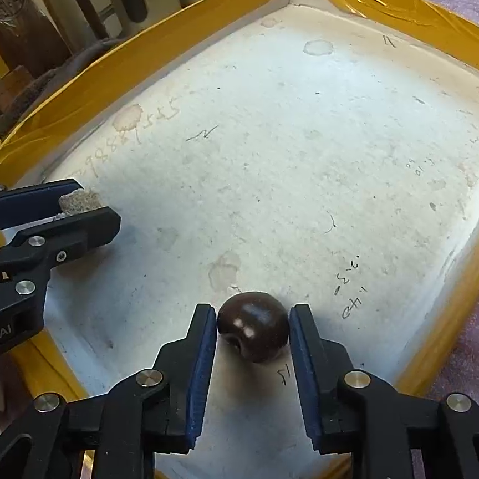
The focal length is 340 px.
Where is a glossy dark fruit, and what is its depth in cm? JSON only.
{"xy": [254, 325], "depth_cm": 11.4}
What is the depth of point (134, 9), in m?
1.436
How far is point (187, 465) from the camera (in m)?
0.110
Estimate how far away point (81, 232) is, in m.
0.137
